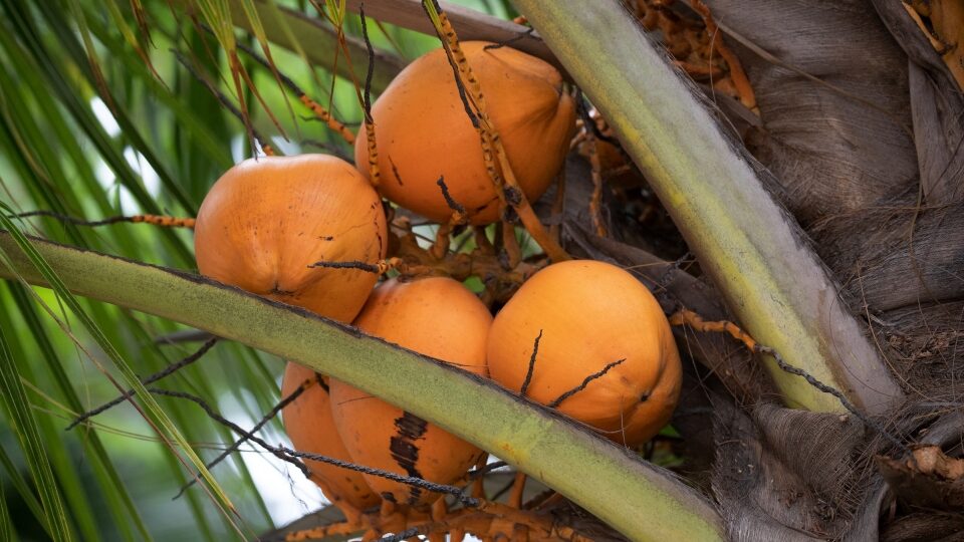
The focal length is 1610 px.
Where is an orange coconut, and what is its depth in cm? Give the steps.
Location: (400, 430)
Opposite edges: (390, 500), (436, 277)
Apparent size = √((436 − 390)² + (500 − 277)²) = 228 px
Physical size ≈ 21.8 cm
Depth = focal length × physical size / apparent size = 1610 × 21.8 / 228 = 153.9 cm
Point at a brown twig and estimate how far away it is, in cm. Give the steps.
Location: (146, 381)
Opposite edges: (65, 430), (216, 341)
Apparent size = √((216 − 65)² + (430 − 341)²) = 175 px
Physical size ≈ 16.8 cm
Depth = focal length × physical size / apparent size = 1610 × 16.8 / 175 = 154.6 cm
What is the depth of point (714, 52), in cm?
168.8
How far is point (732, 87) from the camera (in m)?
1.697
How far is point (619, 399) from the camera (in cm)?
148.8
